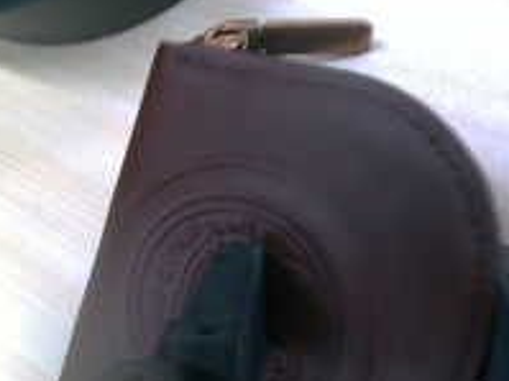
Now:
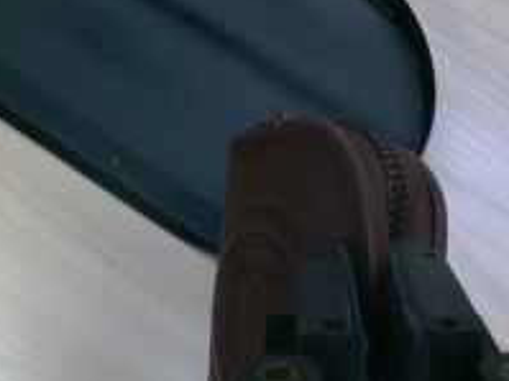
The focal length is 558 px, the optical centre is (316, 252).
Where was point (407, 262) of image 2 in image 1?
on the gripper
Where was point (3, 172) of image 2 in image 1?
out of view
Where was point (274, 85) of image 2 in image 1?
out of view
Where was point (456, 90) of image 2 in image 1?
out of view
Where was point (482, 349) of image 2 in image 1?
on the gripper
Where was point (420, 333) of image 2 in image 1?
on the gripper
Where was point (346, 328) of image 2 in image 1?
on the gripper
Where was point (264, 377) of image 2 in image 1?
on the gripper
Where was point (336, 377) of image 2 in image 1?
on the gripper
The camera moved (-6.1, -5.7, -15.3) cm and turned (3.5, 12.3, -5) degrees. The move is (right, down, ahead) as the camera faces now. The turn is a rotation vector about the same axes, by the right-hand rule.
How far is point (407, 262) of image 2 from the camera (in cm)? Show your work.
Same point in image 1: it moves with the camera, so can't triangulate
Estimated depth ≈ 9.7 cm
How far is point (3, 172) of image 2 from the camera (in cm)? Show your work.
Same point in image 1: out of view, so can't triangulate
Estimated depth ≈ 29.3 cm
